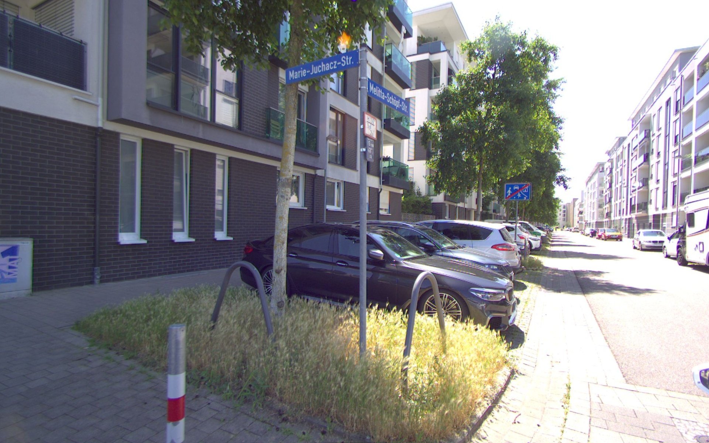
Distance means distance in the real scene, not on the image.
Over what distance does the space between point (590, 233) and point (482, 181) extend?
49950 millimetres

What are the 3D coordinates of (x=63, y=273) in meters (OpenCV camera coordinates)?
(-5.47, 0.94, 6.89)

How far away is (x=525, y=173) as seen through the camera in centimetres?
2411

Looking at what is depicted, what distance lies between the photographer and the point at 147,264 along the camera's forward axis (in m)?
8.34

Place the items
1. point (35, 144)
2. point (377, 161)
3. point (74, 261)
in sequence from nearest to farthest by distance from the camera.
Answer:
point (35, 144) < point (74, 261) < point (377, 161)

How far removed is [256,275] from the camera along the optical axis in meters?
6.48

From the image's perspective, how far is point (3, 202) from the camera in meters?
6.17

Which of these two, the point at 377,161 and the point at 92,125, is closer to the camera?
the point at 92,125

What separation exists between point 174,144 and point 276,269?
6.30 m

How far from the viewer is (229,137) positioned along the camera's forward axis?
9603 millimetres

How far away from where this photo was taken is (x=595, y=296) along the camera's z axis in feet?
25.2

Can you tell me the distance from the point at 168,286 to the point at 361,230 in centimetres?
542

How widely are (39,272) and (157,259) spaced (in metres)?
2.20

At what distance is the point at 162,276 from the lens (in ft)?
27.1

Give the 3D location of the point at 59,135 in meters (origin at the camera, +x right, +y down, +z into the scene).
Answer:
(-5.46, -1.54, 6.81)

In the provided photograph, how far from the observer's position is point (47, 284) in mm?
6661

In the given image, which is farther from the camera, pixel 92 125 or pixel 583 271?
pixel 583 271

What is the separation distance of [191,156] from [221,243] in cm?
236

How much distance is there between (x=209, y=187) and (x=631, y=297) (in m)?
10.3

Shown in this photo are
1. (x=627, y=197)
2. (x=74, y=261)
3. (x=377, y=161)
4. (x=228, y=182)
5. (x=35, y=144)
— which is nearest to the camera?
(x=35, y=144)

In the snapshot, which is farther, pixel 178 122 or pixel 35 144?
pixel 178 122

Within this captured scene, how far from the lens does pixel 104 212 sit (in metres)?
7.50

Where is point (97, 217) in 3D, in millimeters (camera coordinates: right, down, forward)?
(-5171, -75, 7382)
